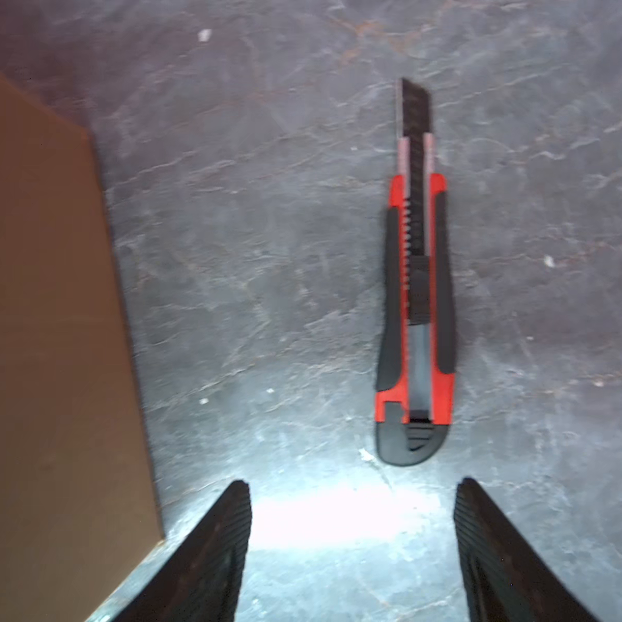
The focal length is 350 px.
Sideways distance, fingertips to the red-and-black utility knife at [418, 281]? Right 0.037 metres
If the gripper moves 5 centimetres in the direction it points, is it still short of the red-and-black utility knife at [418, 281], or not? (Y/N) Y
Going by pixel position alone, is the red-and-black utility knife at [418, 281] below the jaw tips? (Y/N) N
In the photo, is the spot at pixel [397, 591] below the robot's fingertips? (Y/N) Y
